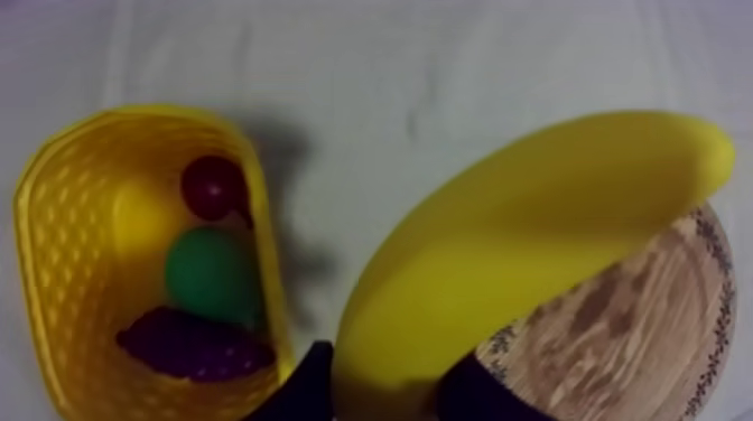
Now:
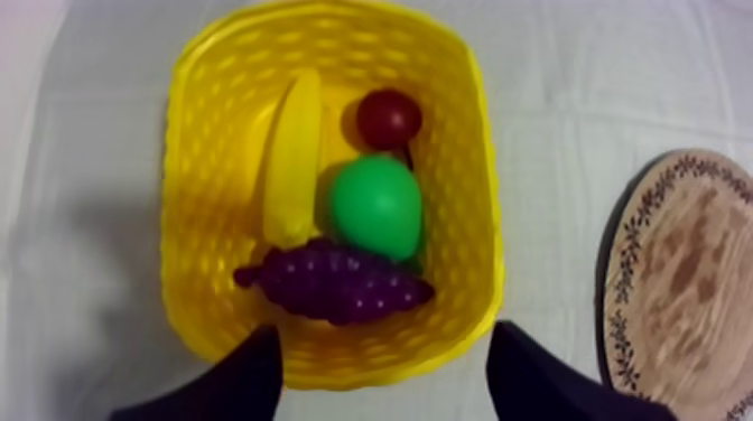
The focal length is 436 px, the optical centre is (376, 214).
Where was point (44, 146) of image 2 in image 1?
out of view
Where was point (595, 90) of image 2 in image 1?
[479, 104]
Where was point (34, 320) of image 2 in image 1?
out of view
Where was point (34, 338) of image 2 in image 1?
out of view
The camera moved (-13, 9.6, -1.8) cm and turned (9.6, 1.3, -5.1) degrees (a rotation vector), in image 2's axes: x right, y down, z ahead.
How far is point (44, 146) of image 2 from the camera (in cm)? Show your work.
In image 1: out of view, so can't triangulate
Depth ≈ 32.7 cm
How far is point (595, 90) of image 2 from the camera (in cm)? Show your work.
In image 1: (479, 104)
Lens distortion: too large to triangulate
Depth ≈ 36.7 cm
